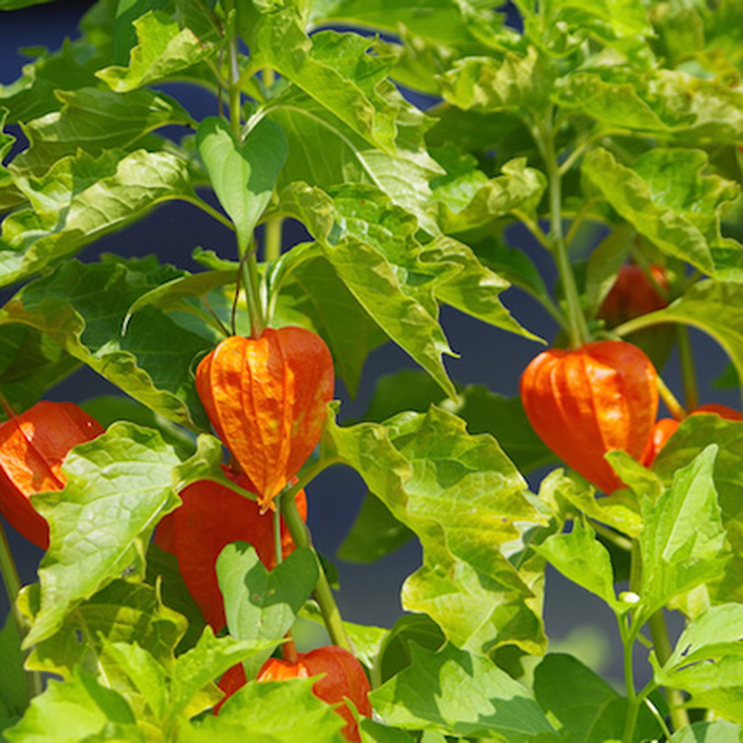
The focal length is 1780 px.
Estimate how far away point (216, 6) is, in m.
0.495
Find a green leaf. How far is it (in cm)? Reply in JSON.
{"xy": [680, 107], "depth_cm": 55.9}
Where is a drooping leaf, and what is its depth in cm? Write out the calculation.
Position in the image: (451, 523)
Edges: (395, 417), (533, 651)
Span in pixels = sqrt((533 - 395)^2 + (651 - 417)^2) = 272 px
Actual span ≈ 7.1 cm
Distance from the camera = focal length * actual span / span in pixels = 1780 * 7.1 / 272 = 46.5 cm
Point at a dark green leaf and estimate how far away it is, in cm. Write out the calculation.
Position in the image: (100, 517)
Edges: (30, 645), (149, 431)
Span in pixels = sqrt((149 - 30)^2 + (645 - 431)^2) = 245 px
Actual span ≈ 6.1 cm
Distance from the camera = focal length * actual span / span in pixels = 1780 * 6.1 / 245 = 44.3 cm
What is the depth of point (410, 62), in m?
0.598
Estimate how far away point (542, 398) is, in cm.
54.3
